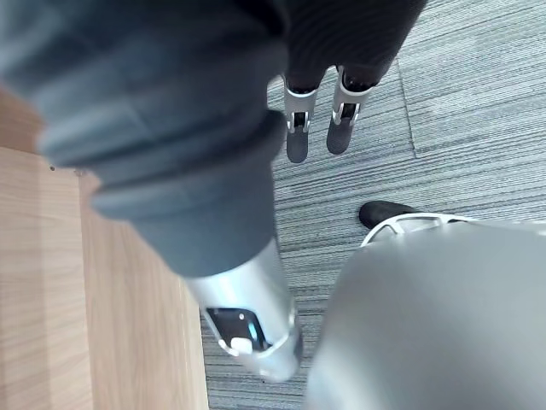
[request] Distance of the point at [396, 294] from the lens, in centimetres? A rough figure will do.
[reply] 12 centimetres
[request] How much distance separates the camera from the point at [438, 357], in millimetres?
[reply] 96 millimetres
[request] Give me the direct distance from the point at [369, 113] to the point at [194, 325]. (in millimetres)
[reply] 676 millimetres
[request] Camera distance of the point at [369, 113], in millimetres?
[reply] 580 millimetres
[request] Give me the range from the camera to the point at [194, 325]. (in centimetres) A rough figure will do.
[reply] 69 centimetres
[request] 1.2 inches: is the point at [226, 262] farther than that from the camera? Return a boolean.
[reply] true
